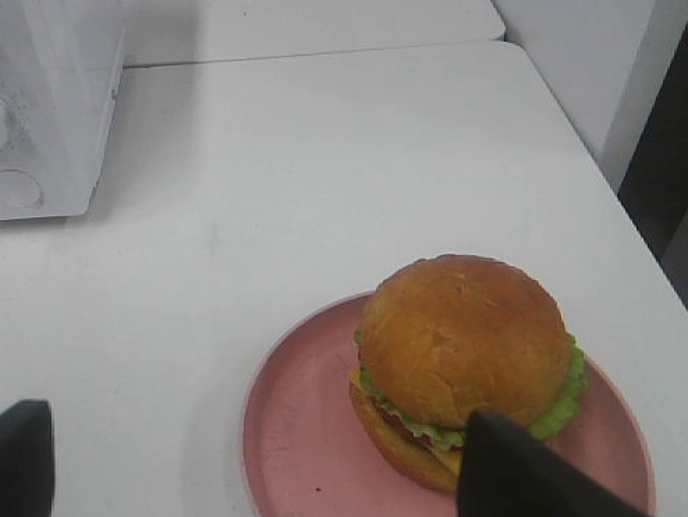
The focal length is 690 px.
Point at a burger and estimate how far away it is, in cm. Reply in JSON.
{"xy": [460, 333], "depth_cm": 32.2}
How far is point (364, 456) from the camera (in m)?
0.385
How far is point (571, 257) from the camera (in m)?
0.483
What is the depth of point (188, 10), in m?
0.740
